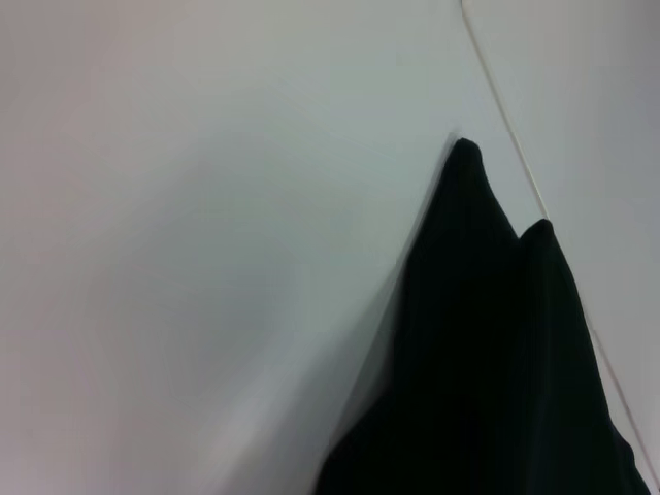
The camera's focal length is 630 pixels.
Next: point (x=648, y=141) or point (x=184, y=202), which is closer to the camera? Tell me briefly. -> Closer: point (x=184, y=202)
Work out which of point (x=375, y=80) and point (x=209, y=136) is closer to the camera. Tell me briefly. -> Point (x=209, y=136), I think.
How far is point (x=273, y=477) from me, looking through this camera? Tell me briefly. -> Approximately 17.8 centimeters.
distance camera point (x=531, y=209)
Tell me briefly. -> The depth is 34.1 centimeters.
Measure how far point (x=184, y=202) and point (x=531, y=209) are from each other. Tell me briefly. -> Close to 23.3 centimeters.
